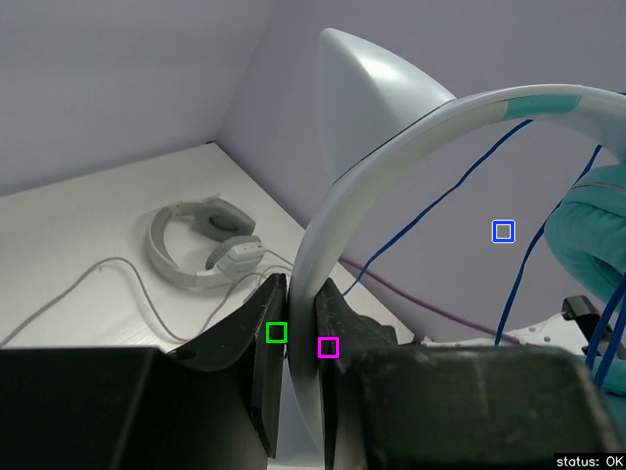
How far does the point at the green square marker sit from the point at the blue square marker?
0.735 metres
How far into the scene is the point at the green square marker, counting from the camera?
0.108 metres
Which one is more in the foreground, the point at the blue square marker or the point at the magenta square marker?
the point at the magenta square marker
